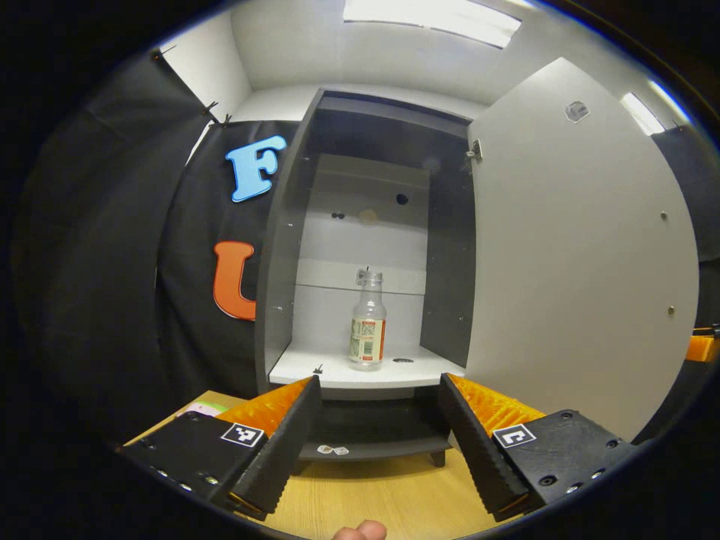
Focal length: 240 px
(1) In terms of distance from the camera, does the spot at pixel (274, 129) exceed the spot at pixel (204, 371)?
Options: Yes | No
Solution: Yes
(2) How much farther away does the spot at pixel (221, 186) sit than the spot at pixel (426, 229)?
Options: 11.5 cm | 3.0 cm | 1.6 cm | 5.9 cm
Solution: 11.5 cm
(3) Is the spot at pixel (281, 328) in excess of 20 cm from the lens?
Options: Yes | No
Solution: Yes
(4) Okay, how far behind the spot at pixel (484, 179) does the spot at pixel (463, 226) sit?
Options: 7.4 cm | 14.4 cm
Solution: 7.4 cm
